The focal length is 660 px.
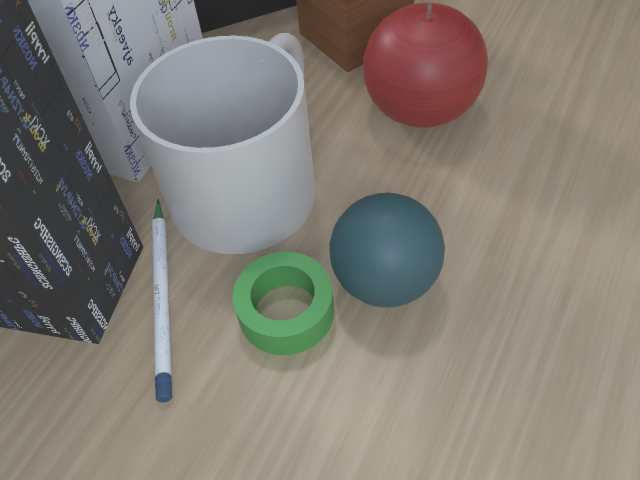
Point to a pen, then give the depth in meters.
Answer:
[161,309], 0.338 meters

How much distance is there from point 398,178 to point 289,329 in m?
0.127

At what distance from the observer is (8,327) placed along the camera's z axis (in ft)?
1.126

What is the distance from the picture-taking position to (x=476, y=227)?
0.366m

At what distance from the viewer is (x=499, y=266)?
0.349 meters

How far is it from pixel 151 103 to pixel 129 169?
60 mm

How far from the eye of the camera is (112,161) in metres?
0.394

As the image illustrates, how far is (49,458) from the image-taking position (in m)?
0.302

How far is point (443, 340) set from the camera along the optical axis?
325mm

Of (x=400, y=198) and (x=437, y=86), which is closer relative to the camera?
(x=400, y=198)

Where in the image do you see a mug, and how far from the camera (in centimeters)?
(225, 110), 39.0 centimeters

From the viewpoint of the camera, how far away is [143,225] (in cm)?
38.2

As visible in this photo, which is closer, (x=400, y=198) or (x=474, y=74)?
(x=400, y=198)

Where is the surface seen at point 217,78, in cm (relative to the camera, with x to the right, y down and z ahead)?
(-5.8, -9.1, 37.1)

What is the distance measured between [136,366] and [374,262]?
131mm

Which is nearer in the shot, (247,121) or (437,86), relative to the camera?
(437,86)

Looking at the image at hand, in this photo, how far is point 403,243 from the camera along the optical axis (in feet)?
0.977

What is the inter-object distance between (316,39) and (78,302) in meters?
0.256

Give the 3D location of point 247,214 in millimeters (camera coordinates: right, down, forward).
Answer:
(-37, -13, 339)
